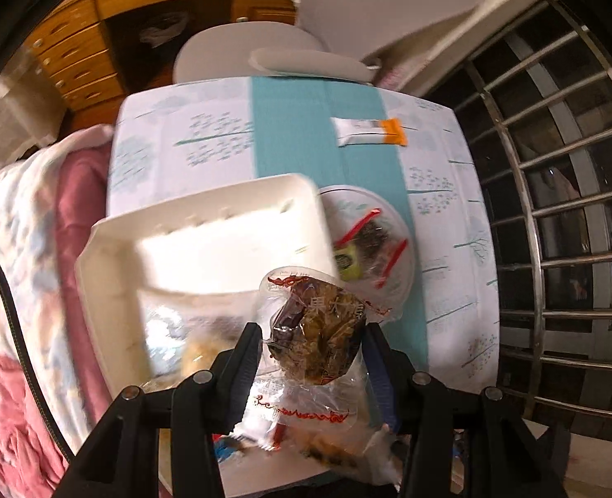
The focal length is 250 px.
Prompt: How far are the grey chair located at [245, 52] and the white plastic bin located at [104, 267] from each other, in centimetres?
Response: Roughly 68.8 cm in a straight line.

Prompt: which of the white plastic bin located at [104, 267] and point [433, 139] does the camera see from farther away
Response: Point [433, 139], I'd say.

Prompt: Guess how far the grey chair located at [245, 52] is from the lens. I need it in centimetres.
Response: The depth is 56.2 cm.

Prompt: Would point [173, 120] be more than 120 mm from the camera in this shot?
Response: yes

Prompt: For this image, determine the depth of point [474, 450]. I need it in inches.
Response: That's 1.7 in.

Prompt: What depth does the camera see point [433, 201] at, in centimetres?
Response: 39.6 cm, roughly.

